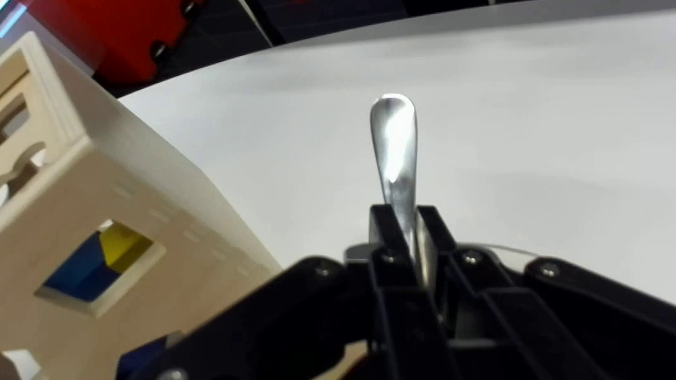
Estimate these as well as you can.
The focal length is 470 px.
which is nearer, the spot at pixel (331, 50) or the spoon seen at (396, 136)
spoon seen at (396, 136)
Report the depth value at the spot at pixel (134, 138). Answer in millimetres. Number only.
216
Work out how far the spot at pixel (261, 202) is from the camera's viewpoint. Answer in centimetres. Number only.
29.5
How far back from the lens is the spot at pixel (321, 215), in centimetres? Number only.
27.0
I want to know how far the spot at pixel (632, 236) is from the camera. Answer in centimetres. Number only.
19.7
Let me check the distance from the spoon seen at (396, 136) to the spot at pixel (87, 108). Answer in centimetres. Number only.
12.3
